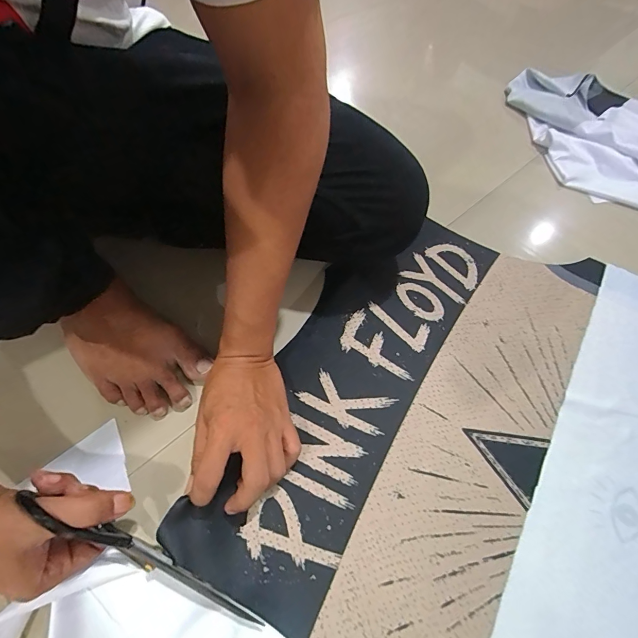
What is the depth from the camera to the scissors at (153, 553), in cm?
30.8
